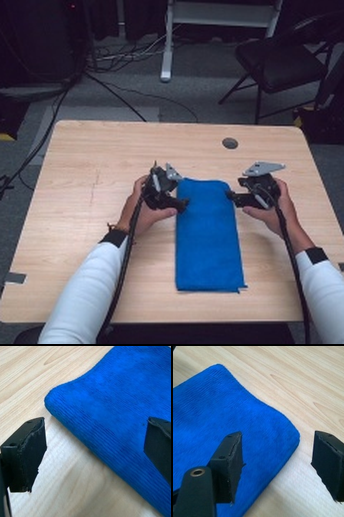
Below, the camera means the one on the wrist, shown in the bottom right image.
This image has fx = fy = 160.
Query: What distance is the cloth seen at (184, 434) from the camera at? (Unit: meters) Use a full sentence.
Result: Relative to the camera, the cloth seen at (184, 434) sits at a depth of 0.16 meters.
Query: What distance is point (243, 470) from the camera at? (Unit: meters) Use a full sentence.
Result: Relative to the camera, point (243, 470) sits at a depth of 0.14 meters.
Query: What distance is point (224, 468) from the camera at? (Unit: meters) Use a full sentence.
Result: Relative to the camera, point (224, 468) sits at a depth of 0.07 meters.
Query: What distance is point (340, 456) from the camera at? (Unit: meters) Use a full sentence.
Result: Relative to the camera, point (340, 456) sits at a depth of 0.07 meters.
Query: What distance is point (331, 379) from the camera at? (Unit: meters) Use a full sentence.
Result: Relative to the camera, point (331, 379) sits at a depth of 0.23 meters.
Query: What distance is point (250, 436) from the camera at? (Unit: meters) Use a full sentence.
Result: Relative to the camera, point (250, 436) sits at a depth of 0.17 meters.
